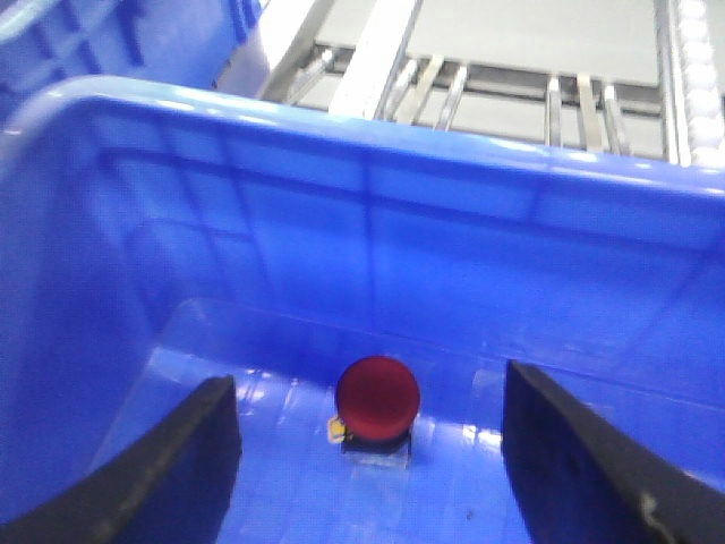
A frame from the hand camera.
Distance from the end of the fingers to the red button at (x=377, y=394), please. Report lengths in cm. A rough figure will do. ~13 centimeters.
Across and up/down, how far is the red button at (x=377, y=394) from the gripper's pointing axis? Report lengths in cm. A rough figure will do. Right: 1 centimeter and down: 7 centimeters.
